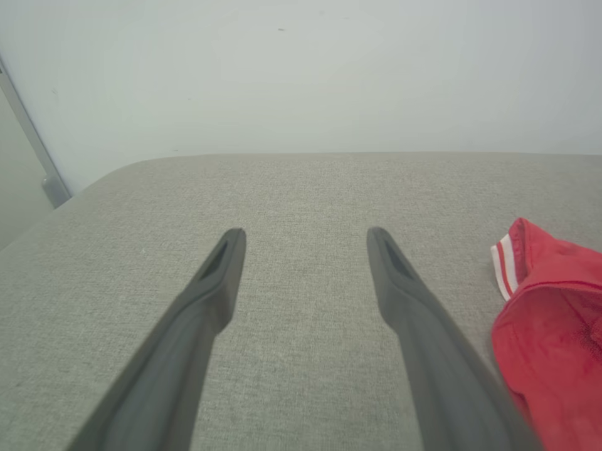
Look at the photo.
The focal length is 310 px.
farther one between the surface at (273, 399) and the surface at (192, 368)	surface at (273, 399)
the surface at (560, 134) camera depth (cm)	58
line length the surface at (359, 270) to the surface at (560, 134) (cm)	63
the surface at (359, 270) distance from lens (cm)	25
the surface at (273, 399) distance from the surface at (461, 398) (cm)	15
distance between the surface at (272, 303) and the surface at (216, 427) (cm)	8
